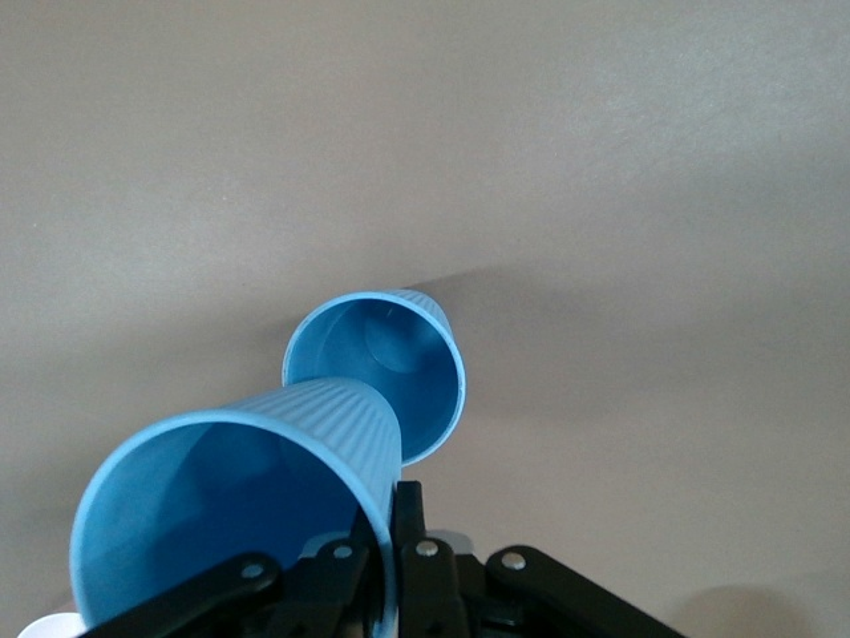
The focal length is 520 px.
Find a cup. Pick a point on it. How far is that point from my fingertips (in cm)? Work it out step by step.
Where the fingertips would meet: pixel (394, 508), depth ≈ 16.4 cm
Cup: pixel (270, 472), depth ≈ 20.7 cm
Forward = object depth - fingertip depth = 20.7 - 16.4 = 4.3 cm
Right of the fingertips ≈ -5.3 cm
Down from the fingertips ≈ 0.1 cm
Total distance = √(forward² + right² + down²) = √(4.3² + (-5.3)² + 0.1²) = 6.8 cm
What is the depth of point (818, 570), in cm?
33.9
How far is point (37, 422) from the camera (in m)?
0.377
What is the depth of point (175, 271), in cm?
34.0
